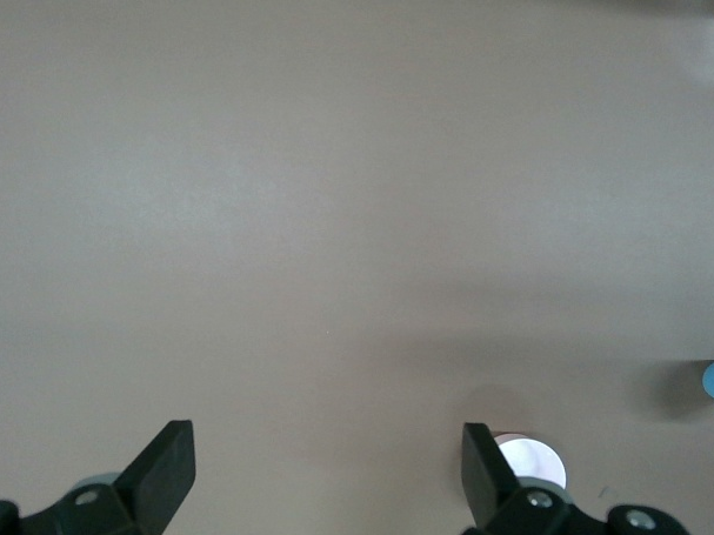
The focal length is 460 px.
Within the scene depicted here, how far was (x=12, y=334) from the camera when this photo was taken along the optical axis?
24.17 inches

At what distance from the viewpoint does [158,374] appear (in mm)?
620

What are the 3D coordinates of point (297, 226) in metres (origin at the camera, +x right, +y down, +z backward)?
(-0.080, -0.055, -0.611)

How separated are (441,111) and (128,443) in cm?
62.4

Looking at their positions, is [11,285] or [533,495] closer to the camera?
[533,495]

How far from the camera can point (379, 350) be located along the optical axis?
2.040 feet

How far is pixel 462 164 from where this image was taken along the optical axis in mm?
609

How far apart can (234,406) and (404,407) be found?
0.768 feet

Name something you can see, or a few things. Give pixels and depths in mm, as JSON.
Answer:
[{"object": "pink bowl", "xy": [529, 461], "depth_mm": 610}]

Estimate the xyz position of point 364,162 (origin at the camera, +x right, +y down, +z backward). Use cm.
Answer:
(0.9, -13.8, -60.7)

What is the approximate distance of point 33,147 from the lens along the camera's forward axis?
0.600 meters

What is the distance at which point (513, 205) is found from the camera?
0.613 m

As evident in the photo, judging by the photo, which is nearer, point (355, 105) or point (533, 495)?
point (533, 495)

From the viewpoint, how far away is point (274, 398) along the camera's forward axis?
2.046ft

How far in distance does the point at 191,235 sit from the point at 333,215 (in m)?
0.192

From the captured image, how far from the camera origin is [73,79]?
0.596 meters

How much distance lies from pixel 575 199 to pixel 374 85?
0.309m
